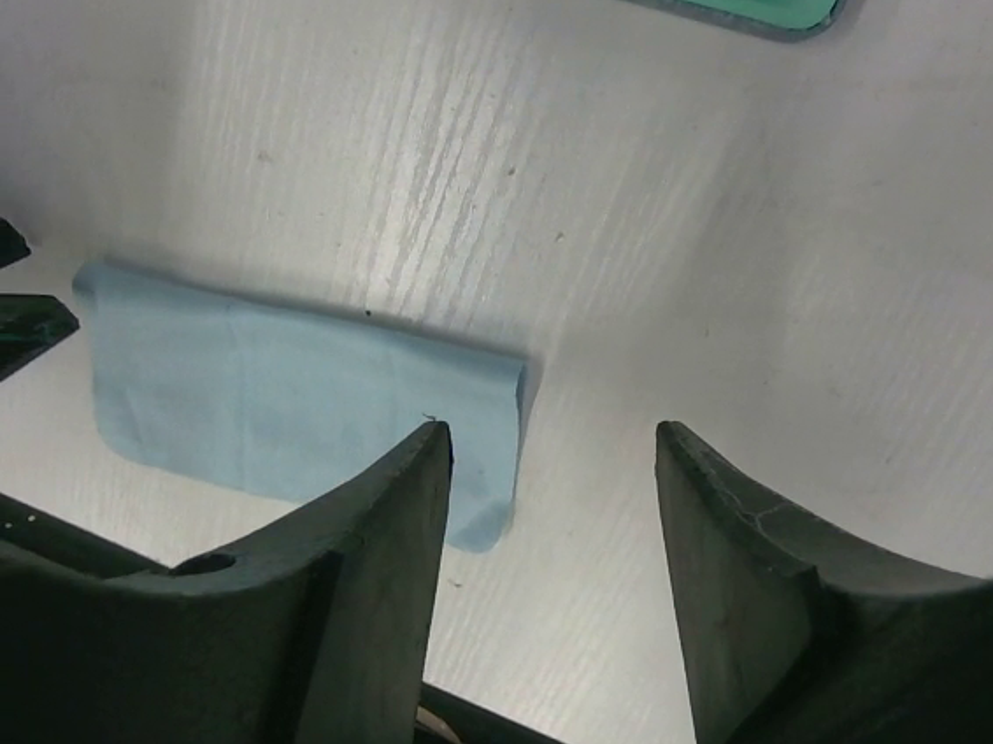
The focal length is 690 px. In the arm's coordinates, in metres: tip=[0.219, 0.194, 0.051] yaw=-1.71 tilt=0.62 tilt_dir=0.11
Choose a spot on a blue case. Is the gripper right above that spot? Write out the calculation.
Blue case: pixel (300, 397)
Where the gripper would land: (581, 373)
Error right in the image ≈ -0.086 m
Error up in the image ≈ -0.012 m
Image right, in the arm's axes = (cos(yaw), sin(yaw)) = (cos(-1.71), sin(-1.71)) = (-0.139, -0.990)
Image up, in the arm's axes = (-sin(yaw), cos(yaw)) = (0.990, -0.139)
Move = error right × image right + error up × image up = -0.086 × (-0.139, -0.990) + (-0.012) × (0.990, -0.139) = (0.000, 0.087) m
Goal = tip + move = (0.219, 0.194) + (0.000, 0.087) = (0.219, 0.281) m
Distance to move = √(0.000² + 0.087²) = 0.087 m
Lined up (within 0.02 m)? 0.087 ≥ 0.02, so no
